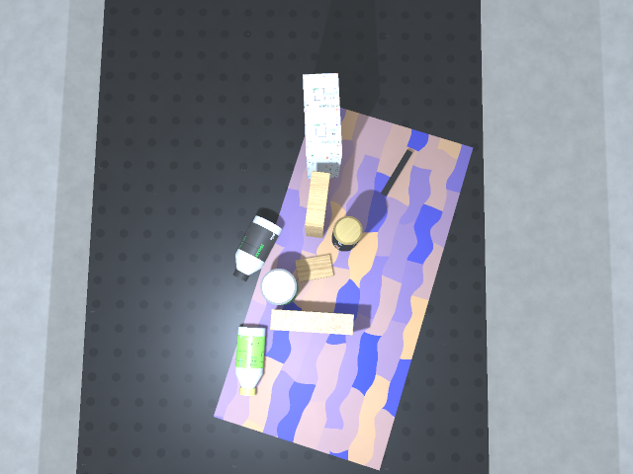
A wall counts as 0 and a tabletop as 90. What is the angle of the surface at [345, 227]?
90°

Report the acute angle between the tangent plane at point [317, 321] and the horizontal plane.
0°

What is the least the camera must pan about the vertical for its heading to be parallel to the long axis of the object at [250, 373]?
3°

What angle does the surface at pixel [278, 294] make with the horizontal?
0°

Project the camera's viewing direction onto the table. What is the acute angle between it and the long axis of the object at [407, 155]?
31°

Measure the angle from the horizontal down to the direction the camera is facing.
83°

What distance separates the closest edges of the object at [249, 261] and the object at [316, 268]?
5.2 cm

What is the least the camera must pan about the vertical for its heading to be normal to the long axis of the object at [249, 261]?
63°

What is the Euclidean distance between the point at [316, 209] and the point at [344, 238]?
7.6 cm

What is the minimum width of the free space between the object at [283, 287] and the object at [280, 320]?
0.8 cm

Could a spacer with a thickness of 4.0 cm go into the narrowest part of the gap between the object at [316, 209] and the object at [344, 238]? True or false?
false

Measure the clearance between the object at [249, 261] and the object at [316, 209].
4.8 cm

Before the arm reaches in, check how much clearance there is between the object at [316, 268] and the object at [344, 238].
1.8 cm

